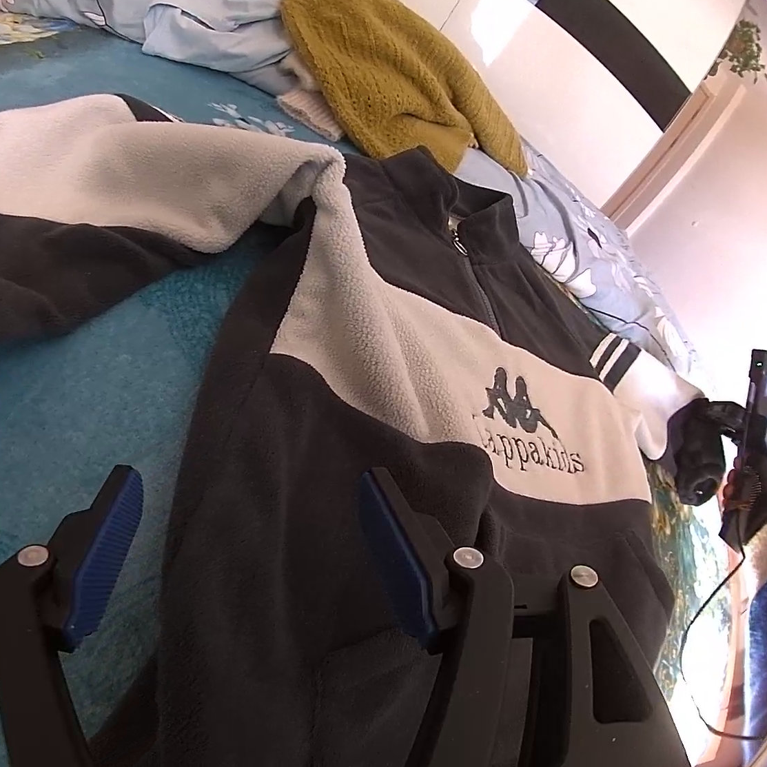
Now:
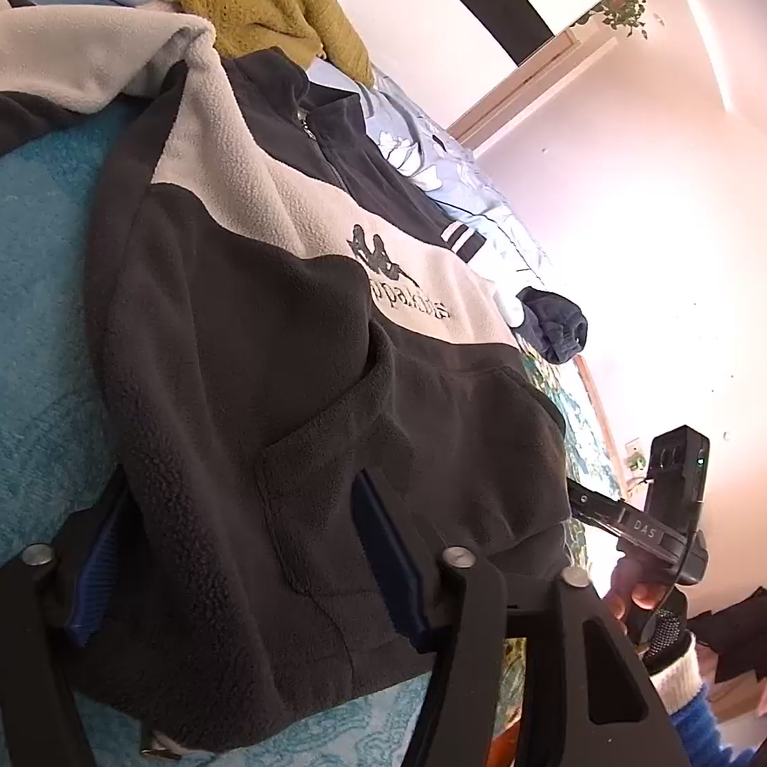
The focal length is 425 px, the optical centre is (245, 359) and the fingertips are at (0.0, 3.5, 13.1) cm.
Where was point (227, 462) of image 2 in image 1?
[287, 658]
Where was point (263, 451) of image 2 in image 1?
[327, 654]
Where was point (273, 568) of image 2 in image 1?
[301, 754]
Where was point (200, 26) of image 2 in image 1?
[327, 157]
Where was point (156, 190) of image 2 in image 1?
[269, 365]
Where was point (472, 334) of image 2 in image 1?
[604, 490]
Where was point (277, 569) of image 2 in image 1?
[306, 755]
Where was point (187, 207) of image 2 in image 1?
[302, 385]
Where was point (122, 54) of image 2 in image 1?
[243, 191]
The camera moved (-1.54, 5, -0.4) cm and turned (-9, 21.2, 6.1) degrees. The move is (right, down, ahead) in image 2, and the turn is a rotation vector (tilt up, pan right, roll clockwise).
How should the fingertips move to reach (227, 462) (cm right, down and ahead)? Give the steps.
Match in image 1: (287, 658)
Lens distortion: too large to triangulate
Depth by eye ≈ 13.4 cm
Right of the camera = (x − centre x) × depth ÷ focal length = (227 − 245) × 13.4 ÷ 425 = -0.6 cm
Down from the camera = (y − centre y) × depth ÷ focal length = (462 − 359) × 13.4 ÷ 425 = 3.2 cm
Offset = (right, down, depth) − fingertips = (-0.6, 3.2, 13.4) − (0.0, 3.5, 13.1) = (-0.6, -0.3, 0.3) cm
Between the fingers? yes
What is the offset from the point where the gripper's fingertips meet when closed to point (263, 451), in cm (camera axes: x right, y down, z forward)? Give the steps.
Match in image 1: (327, 654)
Lens distortion: too large to triangulate
Depth by eye ≈ 14.4 cm
Right of the camera = (x − centre x) × depth ÷ focal length = (263 − 245) × 14.4 ÷ 425 = 0.6 cm
Down from the camera = (y − centre y) × depth ÷ focal length = (451 − 359) × 14.4 ÷ 425 = 3.1 cm
Offset = (right, down, depth) − fingertips = (0.6, 3.1, 14.4) − (0.0, 3.5, 13.1) = (0.6, -0.4, 1.3) cm
Between the fingers? maybe
